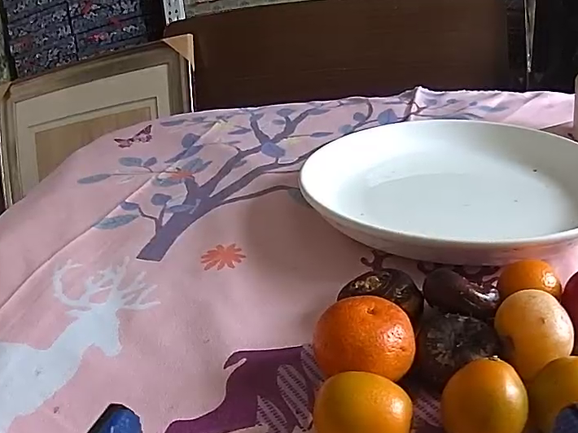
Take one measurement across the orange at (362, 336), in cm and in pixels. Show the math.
Actual size ~ 4.4 cm
Edge pixels: (314, 333), (414, 341)
Apparent size = sqrt((414 - 314)**2 + (341 - 333)**2) = 100 px
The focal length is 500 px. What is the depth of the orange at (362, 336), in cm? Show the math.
Depth = focal length * actual size / apparent size = 500 * 4.4 / 100 = 22.0 cm
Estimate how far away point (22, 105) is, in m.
1.173
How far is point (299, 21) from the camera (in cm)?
115.3
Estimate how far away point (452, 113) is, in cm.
60.6
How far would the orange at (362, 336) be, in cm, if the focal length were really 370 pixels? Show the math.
Depth = focal length * actual size / apparent size = 370 * 4.4 / 100 = 16.3 cm
